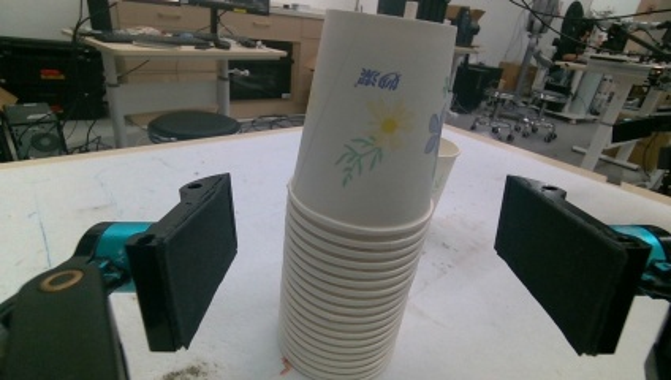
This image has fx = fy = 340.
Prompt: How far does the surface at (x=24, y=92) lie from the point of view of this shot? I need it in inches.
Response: 81.8

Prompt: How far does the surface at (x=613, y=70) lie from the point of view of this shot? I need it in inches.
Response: 54.6

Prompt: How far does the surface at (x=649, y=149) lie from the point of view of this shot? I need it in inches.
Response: 105.7

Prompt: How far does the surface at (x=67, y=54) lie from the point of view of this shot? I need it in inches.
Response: 83.4

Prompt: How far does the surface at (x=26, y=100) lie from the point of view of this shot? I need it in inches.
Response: 82.4

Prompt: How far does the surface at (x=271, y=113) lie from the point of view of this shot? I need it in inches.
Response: 115.5

